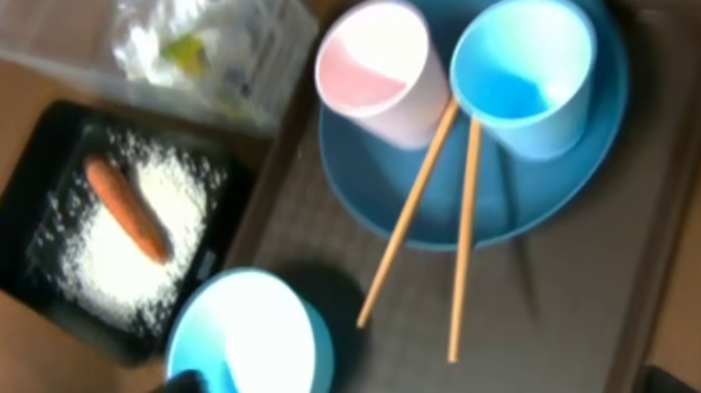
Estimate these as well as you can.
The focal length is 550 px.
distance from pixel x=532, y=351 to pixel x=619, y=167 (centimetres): 12.7
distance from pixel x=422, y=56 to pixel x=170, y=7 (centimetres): 31.6
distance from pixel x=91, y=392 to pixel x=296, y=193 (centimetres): 25.1
